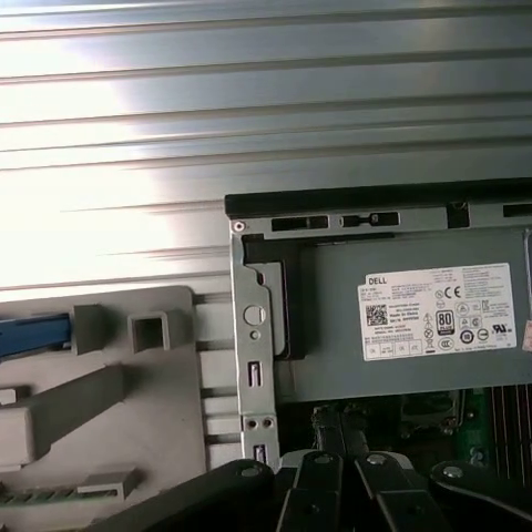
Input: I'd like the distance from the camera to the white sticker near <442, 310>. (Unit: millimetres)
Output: 218mm
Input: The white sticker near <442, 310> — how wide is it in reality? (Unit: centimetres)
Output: 4.1cm
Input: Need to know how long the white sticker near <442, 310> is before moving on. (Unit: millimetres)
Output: 77mm
